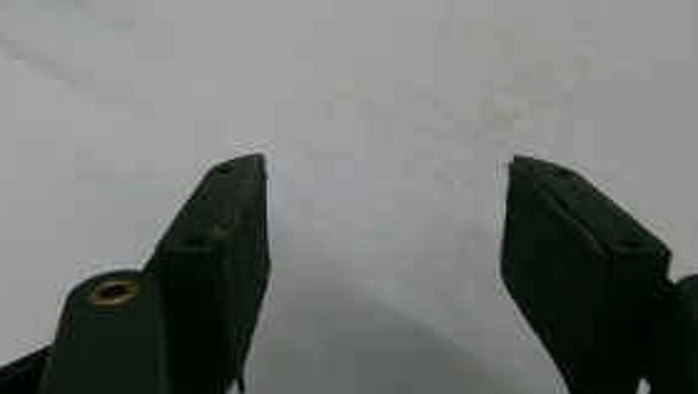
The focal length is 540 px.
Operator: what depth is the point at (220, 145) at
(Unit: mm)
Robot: 153
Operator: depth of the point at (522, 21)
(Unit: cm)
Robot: 21.1
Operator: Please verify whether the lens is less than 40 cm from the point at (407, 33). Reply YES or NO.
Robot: YES
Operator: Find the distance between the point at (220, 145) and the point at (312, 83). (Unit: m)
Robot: 0.039
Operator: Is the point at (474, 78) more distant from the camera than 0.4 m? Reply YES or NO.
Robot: NO
